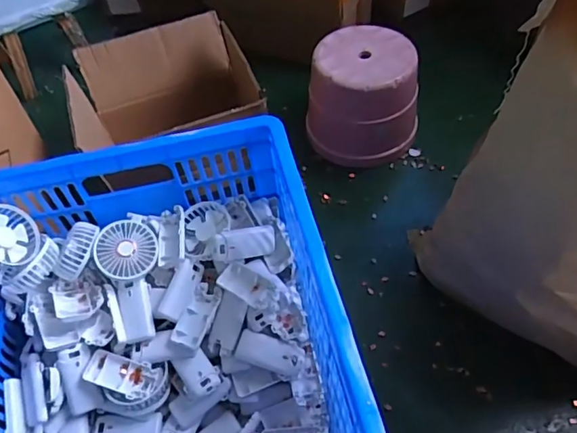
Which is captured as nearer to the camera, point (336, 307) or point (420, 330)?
point (336, 307)

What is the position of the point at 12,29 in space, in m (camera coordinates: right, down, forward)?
(-0.634, -0.431, 1.175)

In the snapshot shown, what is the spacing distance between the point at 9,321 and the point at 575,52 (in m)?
0.790

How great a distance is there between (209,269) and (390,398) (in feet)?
1.226

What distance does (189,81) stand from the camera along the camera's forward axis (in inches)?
44.22

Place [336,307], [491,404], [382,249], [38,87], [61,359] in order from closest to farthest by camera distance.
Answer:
1. [336,307]
2. [61,359]
3. [491,404]
4. [382,249]
5. [38,87]

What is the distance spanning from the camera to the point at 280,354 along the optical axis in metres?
0.697

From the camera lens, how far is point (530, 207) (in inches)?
25.21

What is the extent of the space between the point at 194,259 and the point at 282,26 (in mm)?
650

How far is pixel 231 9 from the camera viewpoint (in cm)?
117.0

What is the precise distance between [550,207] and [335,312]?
0.955 ft

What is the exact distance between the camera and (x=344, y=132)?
1.017 m

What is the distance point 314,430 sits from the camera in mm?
708

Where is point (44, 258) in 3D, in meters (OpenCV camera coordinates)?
(-0.334, 0.057, 0.698)

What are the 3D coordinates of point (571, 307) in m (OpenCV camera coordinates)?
(0.371, 0.119, 0.668)

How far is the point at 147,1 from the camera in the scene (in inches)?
52.99

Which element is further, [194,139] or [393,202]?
[393,202]

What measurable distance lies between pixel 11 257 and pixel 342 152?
0.630 m

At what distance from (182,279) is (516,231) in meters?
0.458

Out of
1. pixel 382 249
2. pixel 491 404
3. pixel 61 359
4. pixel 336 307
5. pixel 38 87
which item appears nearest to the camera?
pixel 336 307

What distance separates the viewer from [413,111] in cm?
105.5

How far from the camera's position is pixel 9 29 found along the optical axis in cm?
117.2

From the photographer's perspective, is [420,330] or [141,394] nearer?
[141,394]
